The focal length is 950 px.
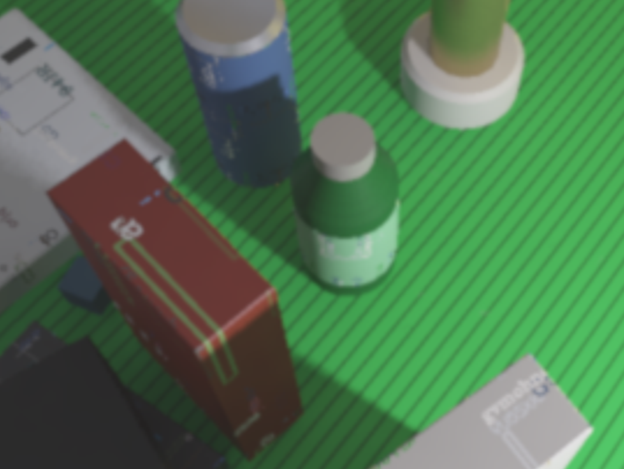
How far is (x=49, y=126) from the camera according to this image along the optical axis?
587mm

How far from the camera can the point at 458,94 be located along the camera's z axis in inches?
22.38

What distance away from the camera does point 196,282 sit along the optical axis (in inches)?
14.75

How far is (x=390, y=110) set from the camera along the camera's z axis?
60.7 cm

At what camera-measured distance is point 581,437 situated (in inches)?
12.57

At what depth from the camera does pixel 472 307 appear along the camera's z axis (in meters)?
0.542

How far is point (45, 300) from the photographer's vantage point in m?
0.560

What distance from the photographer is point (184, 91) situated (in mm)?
622
